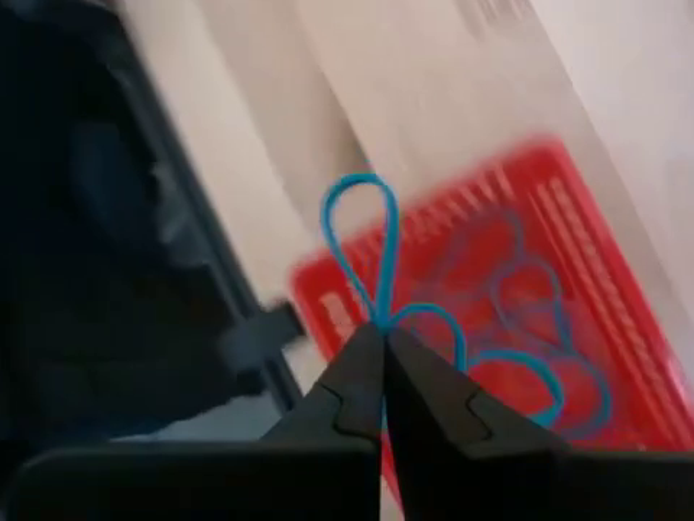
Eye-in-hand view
Can you see whether point (156, 194) or point (618, 368) is farther from the camera?
Answer:
point (156, 194)
